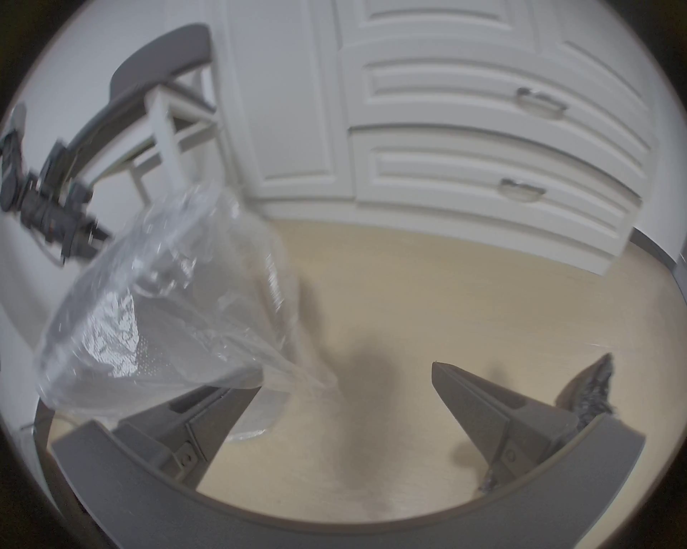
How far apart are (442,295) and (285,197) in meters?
0.563

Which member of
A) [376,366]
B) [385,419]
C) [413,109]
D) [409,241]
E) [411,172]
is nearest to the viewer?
[385,419]

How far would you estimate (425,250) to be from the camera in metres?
0.419

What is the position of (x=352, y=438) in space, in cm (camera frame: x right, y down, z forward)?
(1.0, 19.4, 17.5)

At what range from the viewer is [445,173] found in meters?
0.344

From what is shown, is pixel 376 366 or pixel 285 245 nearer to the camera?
pixel 376 366

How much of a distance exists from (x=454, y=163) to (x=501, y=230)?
20.1 centimetres

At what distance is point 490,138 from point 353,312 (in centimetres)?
43.0

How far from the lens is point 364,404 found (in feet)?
0.673

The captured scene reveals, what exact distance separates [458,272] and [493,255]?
0.442 feet

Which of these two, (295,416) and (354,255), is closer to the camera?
(295,416)

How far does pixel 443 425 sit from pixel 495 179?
0.451m

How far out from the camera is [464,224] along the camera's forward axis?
0.405 m

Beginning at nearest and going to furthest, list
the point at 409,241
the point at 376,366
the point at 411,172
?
the point at 376,366, the point at 411,172, the point at 409,241

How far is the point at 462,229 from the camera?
0.417 m

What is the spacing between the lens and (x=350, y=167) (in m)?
0.431

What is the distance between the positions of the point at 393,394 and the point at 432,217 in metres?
0.410

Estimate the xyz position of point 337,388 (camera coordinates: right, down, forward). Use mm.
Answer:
(-8, 153, 226)

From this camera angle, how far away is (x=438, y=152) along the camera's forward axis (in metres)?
0.321

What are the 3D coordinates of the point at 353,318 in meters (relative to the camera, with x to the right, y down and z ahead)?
(0.016, 0.074, 0.308)

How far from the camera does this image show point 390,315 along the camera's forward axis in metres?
0.301

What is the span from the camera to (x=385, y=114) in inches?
11.98
